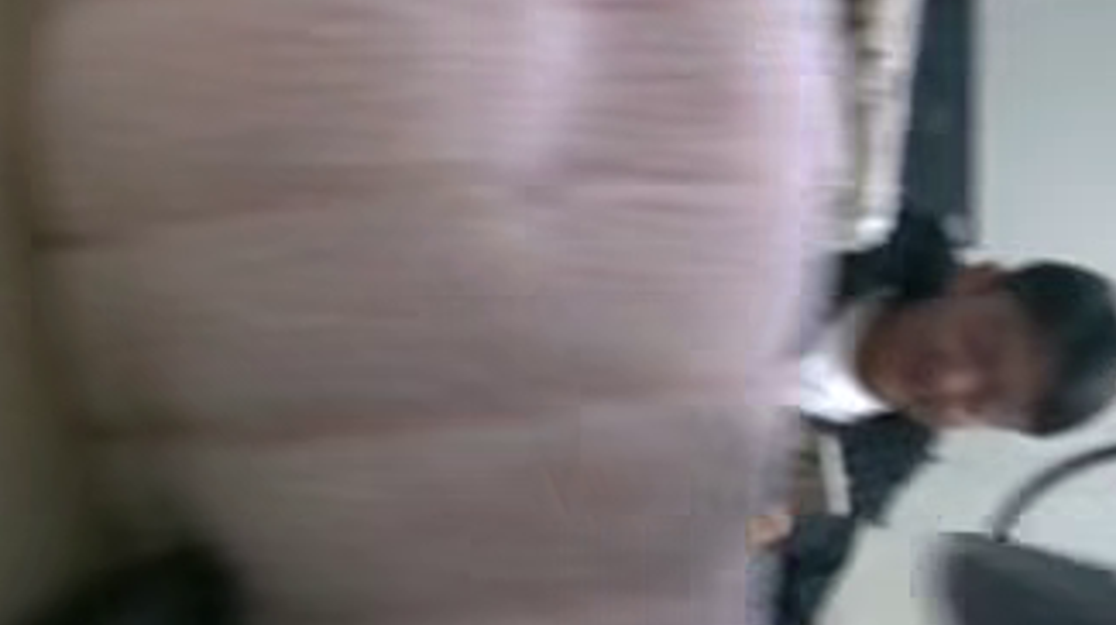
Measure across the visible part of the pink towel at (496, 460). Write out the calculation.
Actual size ≈ 4.4 cm
Edges: (97, 460), (770, 460)
Apparent size = 770 - 97 = 673 px
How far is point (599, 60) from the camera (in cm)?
8.0
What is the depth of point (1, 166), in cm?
7.7
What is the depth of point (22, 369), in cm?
8.0
